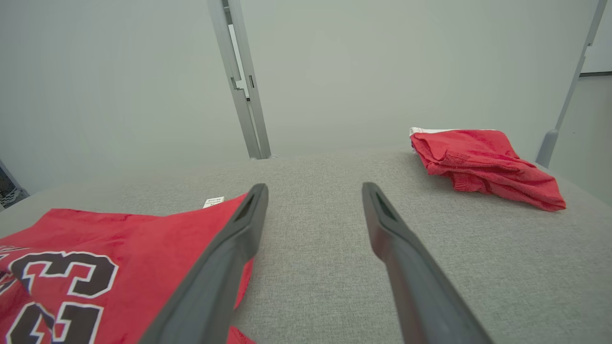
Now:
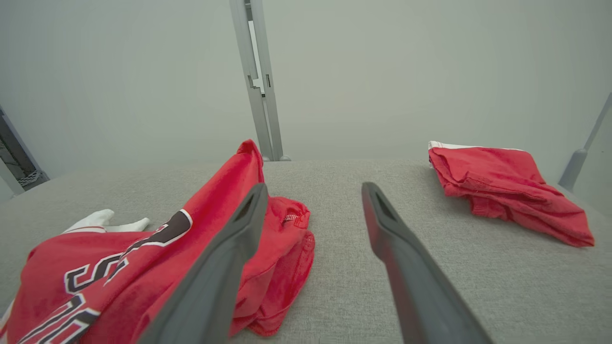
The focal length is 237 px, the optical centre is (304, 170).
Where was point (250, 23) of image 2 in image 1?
[230, 26]
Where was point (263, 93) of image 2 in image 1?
[247, 95]
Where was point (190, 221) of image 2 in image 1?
moved
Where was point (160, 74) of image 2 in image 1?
[141, 80]
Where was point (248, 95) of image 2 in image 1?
[232, 97]
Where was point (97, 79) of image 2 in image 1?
[76, 89]
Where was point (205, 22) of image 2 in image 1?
[185, 26]
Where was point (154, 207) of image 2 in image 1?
[147, 209]
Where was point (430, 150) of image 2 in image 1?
[412, 136]
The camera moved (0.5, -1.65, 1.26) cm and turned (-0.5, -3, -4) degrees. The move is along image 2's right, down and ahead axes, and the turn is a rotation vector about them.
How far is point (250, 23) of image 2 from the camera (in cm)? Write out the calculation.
Match in image 1: (230, 26)
Lens distortion: small
Without the rotation = (230, 26) rotated by (0.5, 3, 4) degrees = (253, 21)
Disparity in x = 253 - 250 = 3 px, too small to triangulate
Depth ≈ 62.4 cm
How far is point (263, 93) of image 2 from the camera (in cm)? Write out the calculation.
Match in image 1: (247, 95)
Lens distortion: small
Without the rotation = (247, 95) rotated by (0.5, 3, 4) degrees = (265, 90)
Disparity in y = 90 - 93 = -3 px, too small to triangulate
Depth ≈ 70.7 cm
